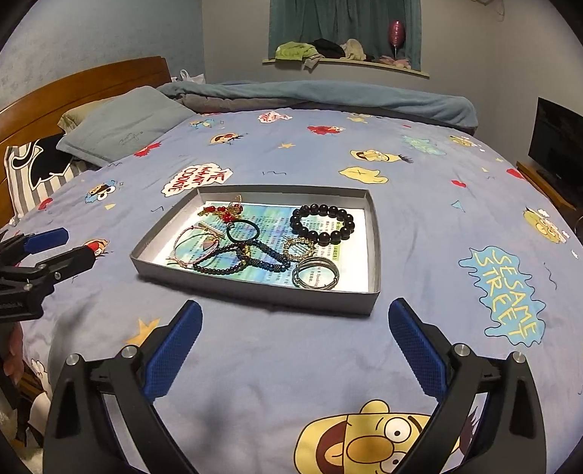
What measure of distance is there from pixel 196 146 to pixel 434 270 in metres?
0.740

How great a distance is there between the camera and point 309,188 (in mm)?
350

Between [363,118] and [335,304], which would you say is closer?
[335,304]

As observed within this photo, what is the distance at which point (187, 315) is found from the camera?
0.094 meters

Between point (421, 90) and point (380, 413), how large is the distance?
248.2cm

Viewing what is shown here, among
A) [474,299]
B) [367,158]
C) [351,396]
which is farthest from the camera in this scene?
[367,158]

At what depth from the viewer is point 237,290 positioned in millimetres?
222

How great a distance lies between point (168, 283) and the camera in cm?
25.1

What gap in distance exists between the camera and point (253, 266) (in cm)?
27.2

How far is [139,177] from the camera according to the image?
519 mm

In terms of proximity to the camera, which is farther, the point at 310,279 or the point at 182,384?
the point at 310,279

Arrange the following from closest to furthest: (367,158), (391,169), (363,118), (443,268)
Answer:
(443,268) < (391,169) < (367,158) < (363,118)

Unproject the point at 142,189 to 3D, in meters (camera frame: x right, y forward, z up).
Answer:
(-0.358, 0.469, 0.115)

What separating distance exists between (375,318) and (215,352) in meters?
0.153

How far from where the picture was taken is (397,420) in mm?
128

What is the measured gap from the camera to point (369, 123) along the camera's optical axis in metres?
0.824

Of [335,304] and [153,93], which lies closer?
[335,304]

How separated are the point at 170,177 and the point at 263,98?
0.806 meters

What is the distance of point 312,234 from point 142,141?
84.5 centimetres

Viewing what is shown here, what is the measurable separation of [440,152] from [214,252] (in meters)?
0.684

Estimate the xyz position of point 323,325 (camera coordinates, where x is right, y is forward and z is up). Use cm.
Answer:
(2.9, 20.1, -8.1)

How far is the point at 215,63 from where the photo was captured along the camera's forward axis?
187.0cm

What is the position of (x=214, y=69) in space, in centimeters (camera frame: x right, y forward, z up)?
(-82.6, 191.4, 179.1)
